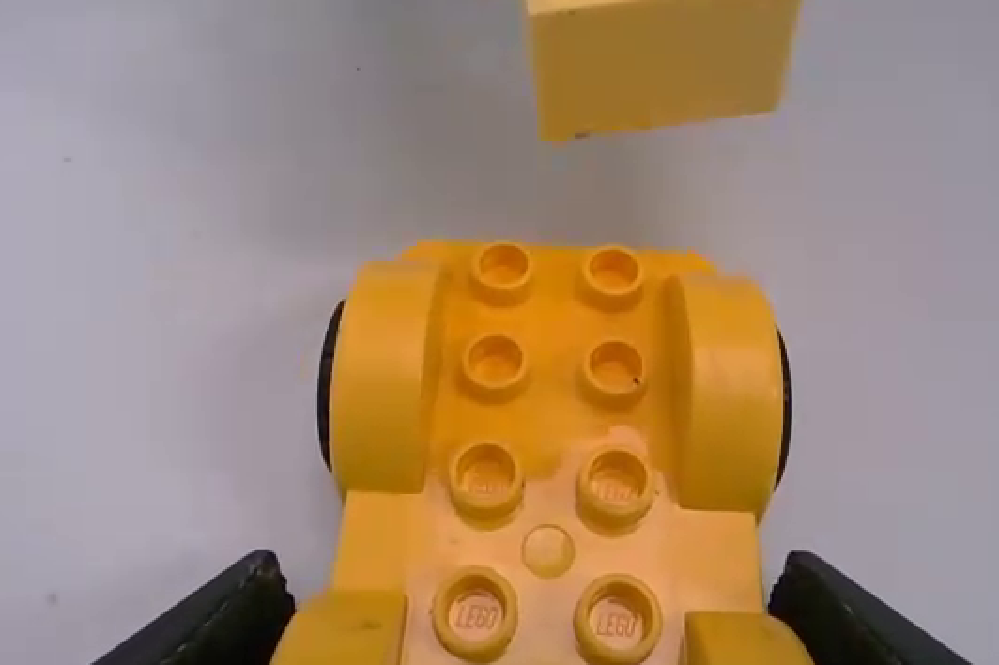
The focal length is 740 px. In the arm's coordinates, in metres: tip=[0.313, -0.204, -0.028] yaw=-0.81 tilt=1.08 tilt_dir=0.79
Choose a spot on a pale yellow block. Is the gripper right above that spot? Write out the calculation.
Pale yellow block: pixel (663, 61)
Going straight down, the gripper lands at: (526, 594)
Error right in the picture ≈ 0.019 m
Error up in the picture ≈ 0.050 m
Picture right, in the arm's axes = (cos(yaw), sin(yaw)) = (cos(-0.81), sin(-0.81)) = (0.689, -0.724)
Picture up, in the arm's axes = (-sin(yaw), cos(yaw)) = (0.724, 0.689)
Move = error right * picture right + error up * picture up = 0.019 * (0.689, -0.724) + 0.050 * (0.724, 0.689) = (0.049, 0.021) m
Goal = tip + move = (0.313, -0.204) + (0.049, 0.021) = (0.362, -0.183) m
Distance to move = sqrt(0.049^2 + 0.021^2) = 0.053 m
Lined up (within 0.02 m)? 0.053 >= 0.02, so no
